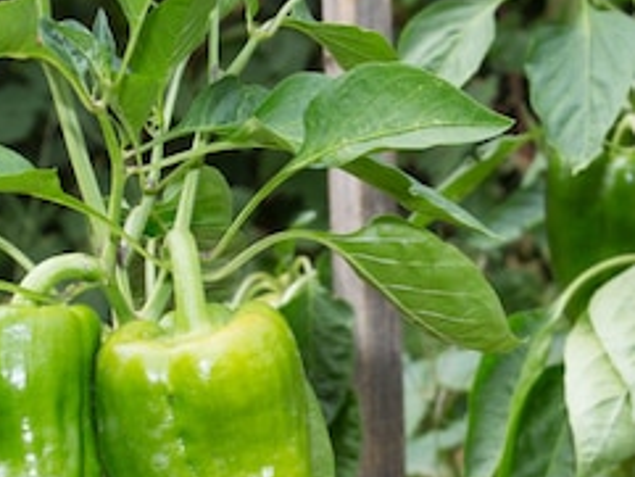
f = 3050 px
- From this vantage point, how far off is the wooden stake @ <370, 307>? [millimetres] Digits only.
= 1221
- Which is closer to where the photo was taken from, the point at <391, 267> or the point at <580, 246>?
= point at <391, 267>
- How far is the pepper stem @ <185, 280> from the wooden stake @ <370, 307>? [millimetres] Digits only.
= 295
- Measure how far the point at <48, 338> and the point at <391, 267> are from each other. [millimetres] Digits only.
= 113
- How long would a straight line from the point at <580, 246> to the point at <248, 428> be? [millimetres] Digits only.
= 320
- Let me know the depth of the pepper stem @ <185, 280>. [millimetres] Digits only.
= 937
